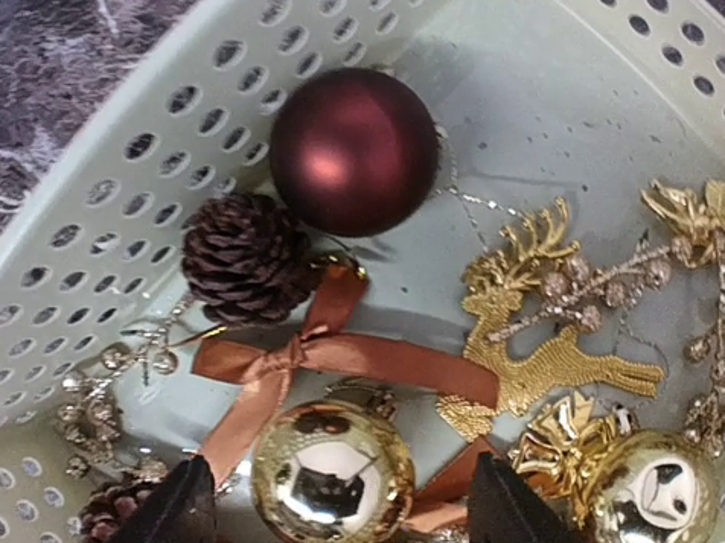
With the camera held level facing south, which way from centre lies the gold reindeer near x=500, y=279, east or west?
(A) west
(B) east
A
Looking from the camera, where would a wedge on the gold reindeer near x=500, y=279 stop it from drifting sideways into the brown ribbon bow near x=320, y=347, right or left?
(A) right
(B) left
B
